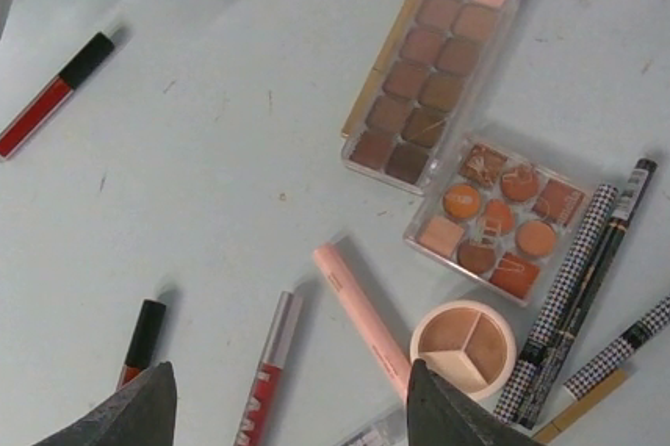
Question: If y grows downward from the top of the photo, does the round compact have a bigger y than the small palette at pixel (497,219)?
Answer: yes

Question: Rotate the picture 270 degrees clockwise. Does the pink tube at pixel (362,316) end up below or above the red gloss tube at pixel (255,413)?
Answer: above

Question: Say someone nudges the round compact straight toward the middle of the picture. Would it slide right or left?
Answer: left

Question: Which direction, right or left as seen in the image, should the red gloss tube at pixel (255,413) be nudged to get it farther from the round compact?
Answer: left

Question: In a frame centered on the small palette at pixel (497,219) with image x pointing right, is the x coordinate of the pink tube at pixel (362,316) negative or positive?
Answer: negative

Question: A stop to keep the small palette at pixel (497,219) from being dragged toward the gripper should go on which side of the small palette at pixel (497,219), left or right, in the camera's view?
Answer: left

